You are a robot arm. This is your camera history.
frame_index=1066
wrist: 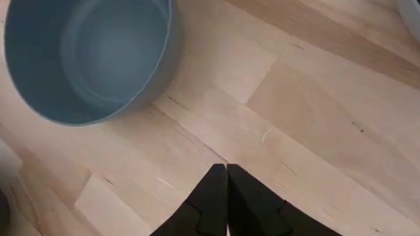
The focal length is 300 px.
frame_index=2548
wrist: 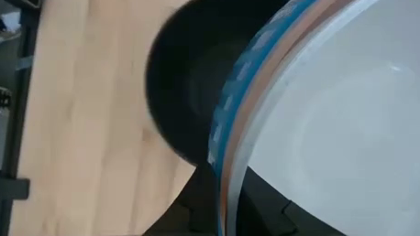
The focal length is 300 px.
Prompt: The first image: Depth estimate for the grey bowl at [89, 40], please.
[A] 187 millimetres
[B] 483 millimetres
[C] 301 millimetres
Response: [C]

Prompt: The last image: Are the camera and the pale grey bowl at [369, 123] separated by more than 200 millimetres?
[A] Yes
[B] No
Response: [B]

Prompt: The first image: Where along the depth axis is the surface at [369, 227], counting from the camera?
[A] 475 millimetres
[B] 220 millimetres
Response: [B]

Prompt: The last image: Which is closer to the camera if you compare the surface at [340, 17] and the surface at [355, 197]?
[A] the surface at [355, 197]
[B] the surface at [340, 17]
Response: [B]

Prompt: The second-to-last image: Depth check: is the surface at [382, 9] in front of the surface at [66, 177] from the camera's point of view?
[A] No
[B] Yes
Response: [B]

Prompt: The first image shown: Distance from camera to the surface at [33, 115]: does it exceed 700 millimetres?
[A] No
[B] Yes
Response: [A]

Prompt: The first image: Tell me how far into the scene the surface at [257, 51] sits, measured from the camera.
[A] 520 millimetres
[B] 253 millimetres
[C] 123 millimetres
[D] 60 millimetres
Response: [B]

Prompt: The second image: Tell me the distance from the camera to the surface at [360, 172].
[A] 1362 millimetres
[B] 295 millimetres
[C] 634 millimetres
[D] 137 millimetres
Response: [D]

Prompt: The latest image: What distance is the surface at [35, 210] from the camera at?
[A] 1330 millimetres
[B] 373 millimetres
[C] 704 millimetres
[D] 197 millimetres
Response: [B]

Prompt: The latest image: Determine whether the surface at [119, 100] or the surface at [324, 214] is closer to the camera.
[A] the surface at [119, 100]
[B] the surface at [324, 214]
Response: [B]

